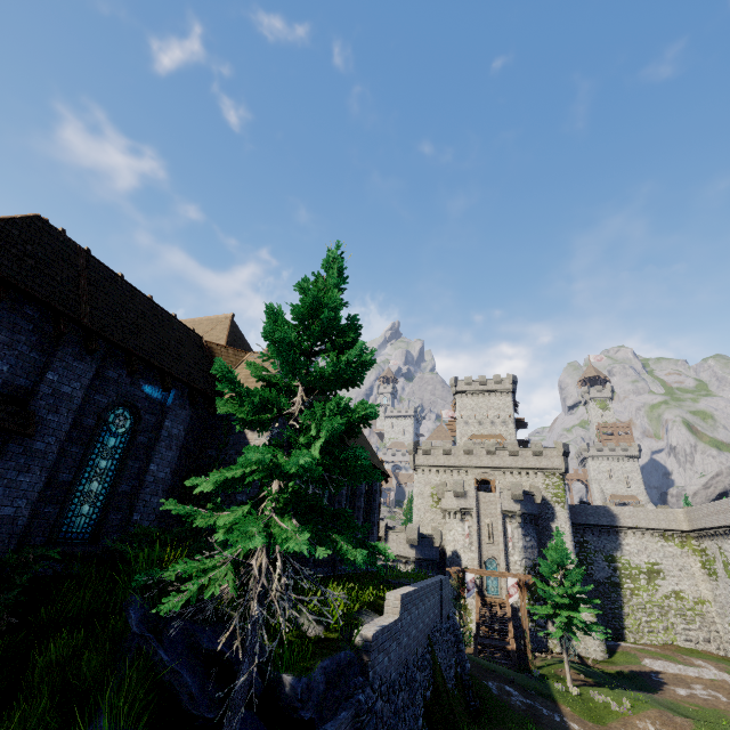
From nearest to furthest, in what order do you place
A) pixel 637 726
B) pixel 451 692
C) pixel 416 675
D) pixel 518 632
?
pixel 416 675 < pixel 451 692 < pixel 637 726 < pixel 518 632

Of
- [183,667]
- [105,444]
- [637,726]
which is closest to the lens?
[183,667]

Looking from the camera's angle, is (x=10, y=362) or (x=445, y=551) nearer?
(x=10, y=362)

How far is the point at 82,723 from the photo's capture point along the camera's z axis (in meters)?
5.26

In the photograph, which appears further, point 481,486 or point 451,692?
point 481,486

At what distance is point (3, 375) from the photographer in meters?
8.49

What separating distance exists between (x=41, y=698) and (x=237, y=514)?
3.57 metres

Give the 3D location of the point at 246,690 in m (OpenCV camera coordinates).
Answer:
(-1.91, 5.26, 5.89)

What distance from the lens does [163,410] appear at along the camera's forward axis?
12.6 m

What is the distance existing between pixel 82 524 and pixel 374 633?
328 inches

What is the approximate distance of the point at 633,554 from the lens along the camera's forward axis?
159 feet

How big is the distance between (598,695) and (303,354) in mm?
34106

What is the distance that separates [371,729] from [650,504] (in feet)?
312

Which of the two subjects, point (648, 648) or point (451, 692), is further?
point (648, 648)

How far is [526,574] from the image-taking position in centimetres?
4188

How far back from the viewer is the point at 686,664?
3700 cm

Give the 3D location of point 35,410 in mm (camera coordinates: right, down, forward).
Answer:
(-8008, 1096, 8883)

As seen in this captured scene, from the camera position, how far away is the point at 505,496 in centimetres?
4531

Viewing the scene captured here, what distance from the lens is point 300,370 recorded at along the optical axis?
752 centimetres

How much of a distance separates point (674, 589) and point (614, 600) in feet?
24.0

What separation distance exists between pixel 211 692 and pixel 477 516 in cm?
4490

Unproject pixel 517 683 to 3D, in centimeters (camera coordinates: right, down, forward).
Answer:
(1040, 2178, 2494)

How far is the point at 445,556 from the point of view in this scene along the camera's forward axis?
157ft
